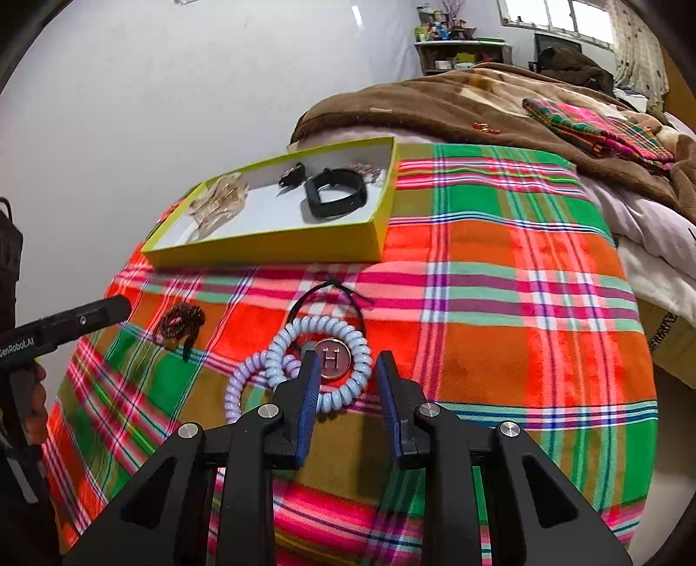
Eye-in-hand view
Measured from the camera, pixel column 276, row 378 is 12.7 cm away.
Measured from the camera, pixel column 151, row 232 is 36.5 cm away.
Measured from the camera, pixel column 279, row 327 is 16.2 cm away.
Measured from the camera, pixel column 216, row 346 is 16.6 cm away.
